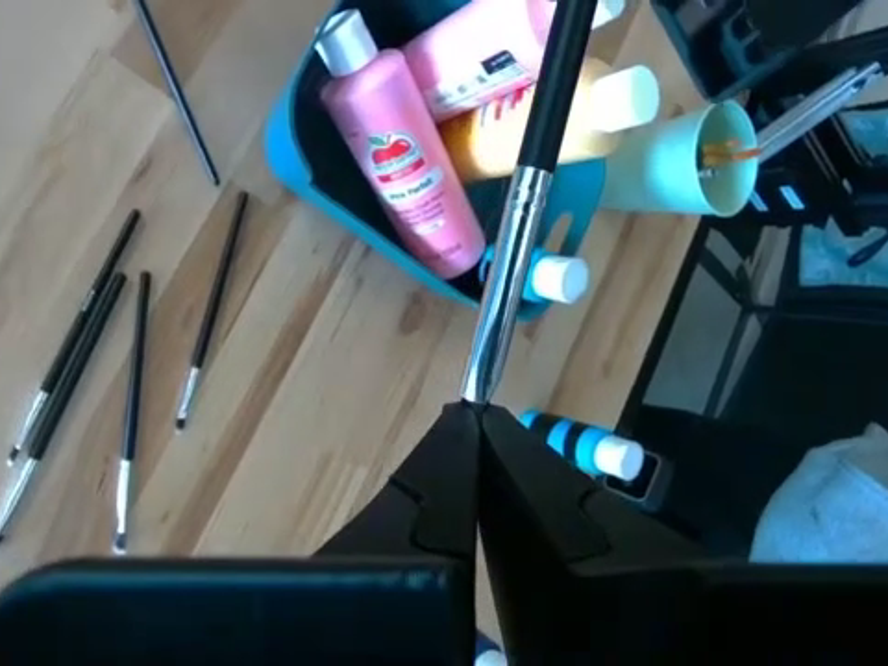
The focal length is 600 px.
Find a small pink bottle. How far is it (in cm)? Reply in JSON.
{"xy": [372, 100], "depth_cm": 30.7}
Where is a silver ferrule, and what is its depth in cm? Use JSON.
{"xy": [533, 178], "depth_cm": 10.7}
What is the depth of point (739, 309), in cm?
224.1
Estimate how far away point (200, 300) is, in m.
0.34
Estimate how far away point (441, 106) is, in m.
0.34
